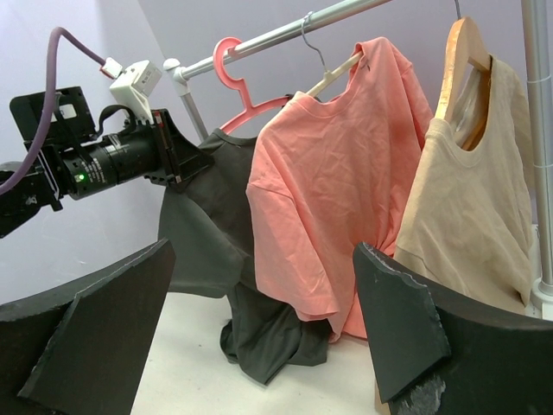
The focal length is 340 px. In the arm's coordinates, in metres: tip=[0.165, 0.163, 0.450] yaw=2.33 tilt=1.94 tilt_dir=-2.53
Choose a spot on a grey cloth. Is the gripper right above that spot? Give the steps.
Grey cloth: at (206, 220)
Spot straight below the gripper: below the image
Error right in the image ≈ -0.147 m
Error up in the image ≈ 0.301 m
Image right, in the arm's axes = (cos(yaw), sin(yaw)) = (cos(2.33), sin(2.33)) = (-0.688, 0.725)
Image up, in the arm's axes = (-sin(yaw), cos(yaw)) = (-0.725, -0.688)
Move = error right * image right + error up * image up = -0.147 * (-0.688, 0.725) + 0.301 * (-0.725, -0.688) = (-0.117, -0.314) m
New position = tip + move = (0.165, 0.163) + (-0.117, -0.314) = (0.048, -0.151) m
Distance to move = sqrt((-0.117)^2 + (-0.314)^2) = 0.335 m
Lined up (within 0.02 m)? 0.335 >= 0.02, so no
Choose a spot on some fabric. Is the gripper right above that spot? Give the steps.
Fabric: at (334, 166)
Spot straight below the gripper: below the image
Error right in the image ≈ 0.051 m
Error up in the image ≈ 0.365 m
Image right, in the arm's axes = (cos(yaw), sin(yaw)) = (cos(2.33), sin(2.33)) = (-0.688, 0.725)
Image up, in the arm's axes = (-sin(yaw), cos(yaw)) = (-0.725, -0.688)
Move = error right * image right + error up * image up = 0.051 * (-0.688, 0.725) + 0.365 * (-0.725, -0.688) = (-0.300, -0.214) m
New position = tip + move = (0.165, 0.163) + (-0.300, -0.214) = (-0.135, -0.051) m
Distance to move = sqrt((-0.300)^2 + (-0.214)^2) = 0.369 m
Lined up (within 0.02 m)? 0.369 >= 0.02, so no
